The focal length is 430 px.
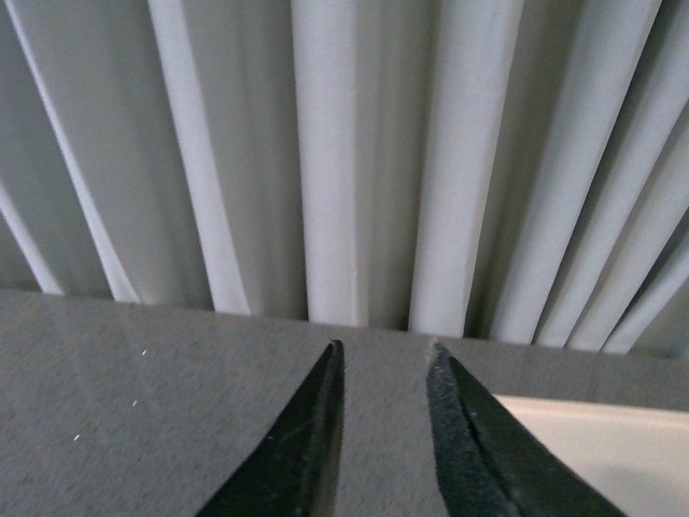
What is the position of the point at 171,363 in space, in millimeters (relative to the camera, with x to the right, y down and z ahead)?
(-201, 115, 498)

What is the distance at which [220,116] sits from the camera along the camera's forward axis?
41.4cm

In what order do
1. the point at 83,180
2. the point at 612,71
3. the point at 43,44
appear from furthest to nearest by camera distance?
the point at 83,180
the point at 43,44
the point at 612,71

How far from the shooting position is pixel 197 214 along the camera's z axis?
0.456 meters

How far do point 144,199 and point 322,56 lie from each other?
10.73 inches

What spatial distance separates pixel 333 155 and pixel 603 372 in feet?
1.321

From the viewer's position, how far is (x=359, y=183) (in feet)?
1.453

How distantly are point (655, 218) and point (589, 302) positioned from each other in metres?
0.115

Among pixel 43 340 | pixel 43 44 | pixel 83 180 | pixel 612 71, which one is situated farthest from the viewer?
pixel 43 340

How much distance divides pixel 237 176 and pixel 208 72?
106 mm

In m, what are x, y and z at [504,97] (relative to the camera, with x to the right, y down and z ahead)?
(0.141, -0.147, 0.376)

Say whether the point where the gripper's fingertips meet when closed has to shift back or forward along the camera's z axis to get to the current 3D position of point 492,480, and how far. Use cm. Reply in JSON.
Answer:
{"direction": "back", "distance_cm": 3.8}

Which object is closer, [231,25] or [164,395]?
[231,25]

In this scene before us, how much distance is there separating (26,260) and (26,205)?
0.128 metres

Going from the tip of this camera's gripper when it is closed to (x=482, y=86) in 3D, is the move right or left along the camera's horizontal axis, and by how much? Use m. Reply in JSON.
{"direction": "right", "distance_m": 0.109}

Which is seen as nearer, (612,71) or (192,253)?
(612,71)

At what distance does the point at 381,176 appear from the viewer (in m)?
0.452

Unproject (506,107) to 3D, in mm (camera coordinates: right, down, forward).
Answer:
(157, -152, 413)

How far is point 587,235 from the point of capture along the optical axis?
0.428 meters

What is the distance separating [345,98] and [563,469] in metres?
0.366

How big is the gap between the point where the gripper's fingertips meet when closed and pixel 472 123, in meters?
0.332

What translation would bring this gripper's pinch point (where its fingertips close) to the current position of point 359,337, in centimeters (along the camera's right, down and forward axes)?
(1.0, 7.2, 44.7)

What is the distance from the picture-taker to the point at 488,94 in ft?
1.206

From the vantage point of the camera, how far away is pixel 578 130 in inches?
14.78

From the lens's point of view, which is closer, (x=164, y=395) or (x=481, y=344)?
(x=164, y=395)

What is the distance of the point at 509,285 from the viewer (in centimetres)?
48.7

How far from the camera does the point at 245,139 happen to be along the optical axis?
1.453ft
